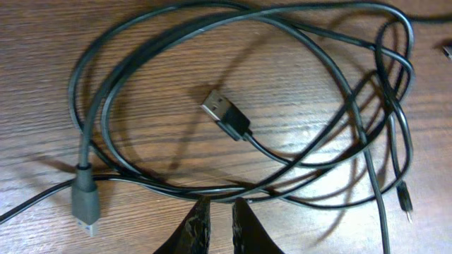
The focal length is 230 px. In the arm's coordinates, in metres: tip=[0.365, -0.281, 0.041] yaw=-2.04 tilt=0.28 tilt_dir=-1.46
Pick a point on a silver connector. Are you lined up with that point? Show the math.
Silver connector: pixel (215, 105)
Spot straight below the gripper: (206, 159)
Error right in the picture ~ 0.005 m
Error up in the picture ~ 0.034 m
Picture right, in the arm's axes = (cos(yaw), sin(yaw)) = (cos(-2.04), sin(-2.04)) = (-0.452, -0.892)
Picture up, in the arm's axes = (-sin(yaw), cos(yaw)) = (0.892, -0.452)
Move = error right * picture right + error up * picture up = 0.005 * (-0.452, -0.892) + 0.034 * (0.892, -0.452) = (0.028, -0.020) m
New position = tip + move = (0.365, -0.281) + (0.028, -0.020) = (0.393, -0.301) m
Distance to move = sqrt(0.028**2 + (-0.020)**2) = 0.034 m
Lined up (within 0.02 m)? 0.034 >= 0.02, so no
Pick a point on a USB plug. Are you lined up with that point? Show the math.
USB plug: pixel (231, 120)
Spot straight below the gripper: (206, 159)
Error right in the picture ~ 0.012 m
Error up in the picture ~ 0.026 m
Picture right, in the arm's axes = (cos(yaw), sin(yaw)) = (cos(-2.04), sin(-2.04)) = (-0.452, -0.892)
Picture up, in the arm's axes = (-sin(yaw), cos(yaw)) = (0.892, -0.452)
Move = error right * picture right + error up * picture up = 0.012 * (-0.452, -0.892) + 0.026 * (0.892, -0.452) = (0.018, -0.022) m
New position = tip + move = (0.365, -0.281) + (0.018, -0.022) = (0.383, -0.303) m
Distance to move = sqrt(0.018**2 + (-0.022)**2) = 0.028 m
Lined up (within 0.02 m)? 0.028 >= 0.02, so no
